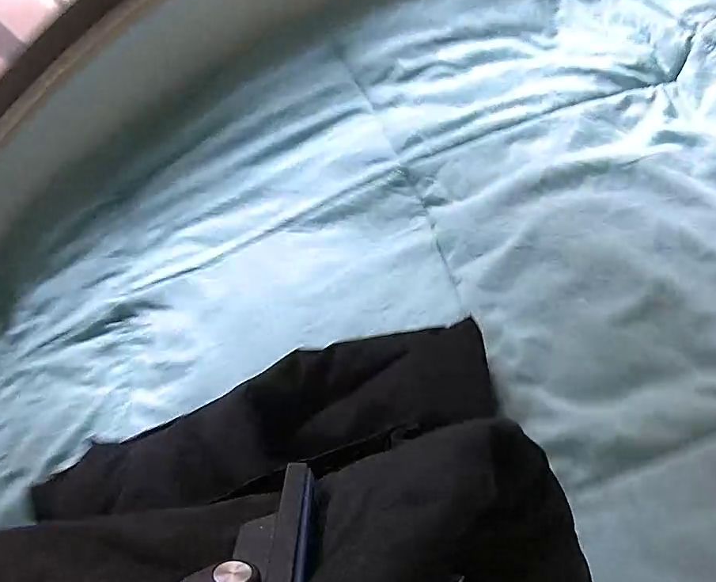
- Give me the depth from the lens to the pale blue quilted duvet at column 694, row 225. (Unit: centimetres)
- about 31.5 cm
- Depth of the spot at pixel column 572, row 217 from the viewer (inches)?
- about 14.6 in
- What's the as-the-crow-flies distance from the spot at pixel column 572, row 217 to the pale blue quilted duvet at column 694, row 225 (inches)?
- about 4.1 in
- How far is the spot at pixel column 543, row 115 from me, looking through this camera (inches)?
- about 17.1 in
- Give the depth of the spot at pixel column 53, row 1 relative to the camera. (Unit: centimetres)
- about 61.7 cm
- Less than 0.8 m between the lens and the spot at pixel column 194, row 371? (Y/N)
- Y
